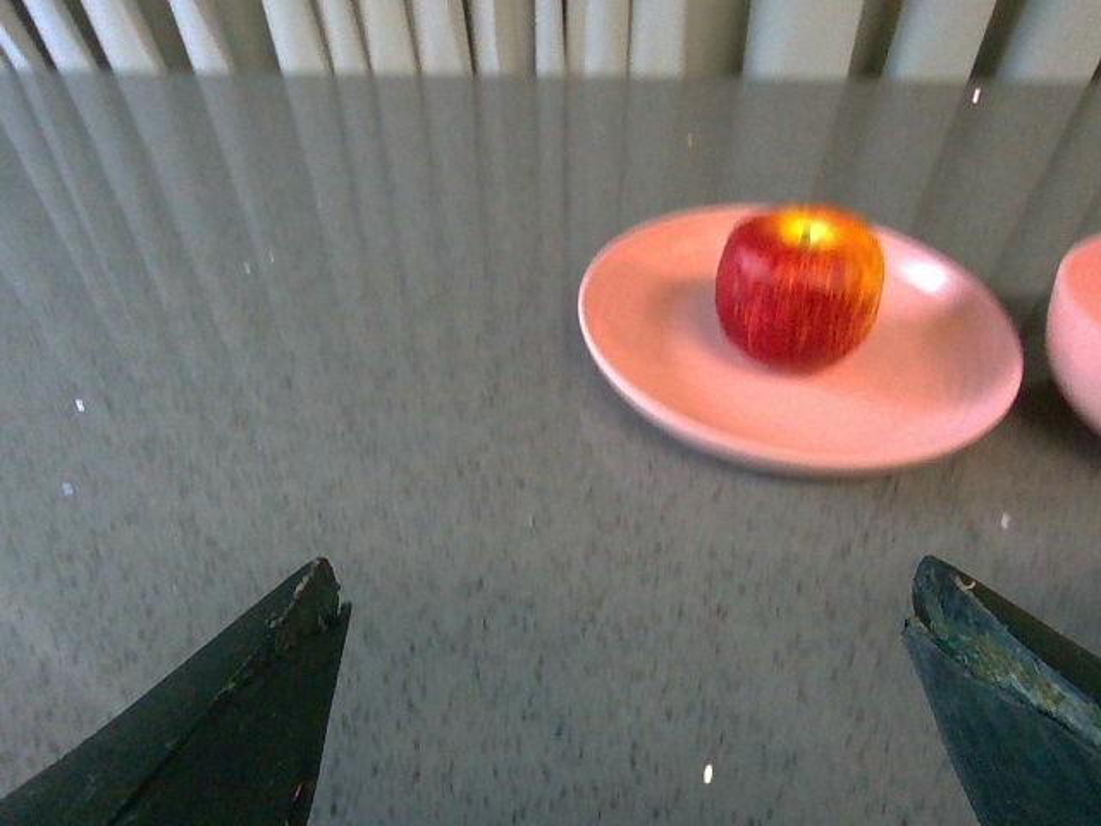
compared to the apple, the bowl at (1076, 336) is more to the right in this shot.
To reach the horizontal middle of the picture, the plate at (934, 374) must slide left.
